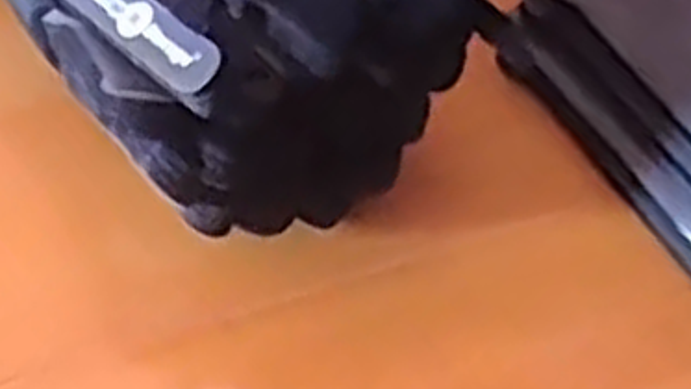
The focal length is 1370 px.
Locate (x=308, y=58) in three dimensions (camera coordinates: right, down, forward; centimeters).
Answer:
(-1.2, -4.4, 43.7)

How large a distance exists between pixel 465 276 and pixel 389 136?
0.06m

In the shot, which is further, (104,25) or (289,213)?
(289,213)

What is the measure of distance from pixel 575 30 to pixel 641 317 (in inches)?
4.47

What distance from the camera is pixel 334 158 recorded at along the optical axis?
513mm

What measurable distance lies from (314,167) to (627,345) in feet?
0.43

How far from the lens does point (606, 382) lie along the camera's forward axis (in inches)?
20.25

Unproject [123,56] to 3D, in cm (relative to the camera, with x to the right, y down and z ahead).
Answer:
(-7.6, -4.7, 46.1)

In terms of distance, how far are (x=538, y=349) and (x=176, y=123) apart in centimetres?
16.3

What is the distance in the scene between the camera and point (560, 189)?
0.54m

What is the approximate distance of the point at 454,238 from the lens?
530 mm

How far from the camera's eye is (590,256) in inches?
20.95

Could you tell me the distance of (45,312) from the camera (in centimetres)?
49.4

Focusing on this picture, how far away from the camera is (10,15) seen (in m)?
0.56

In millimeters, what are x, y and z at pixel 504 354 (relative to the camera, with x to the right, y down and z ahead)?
(58, 59, 519)

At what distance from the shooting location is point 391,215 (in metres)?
0.53

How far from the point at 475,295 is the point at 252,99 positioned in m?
0.13

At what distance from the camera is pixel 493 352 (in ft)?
1.70

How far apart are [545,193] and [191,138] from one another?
0.15 m
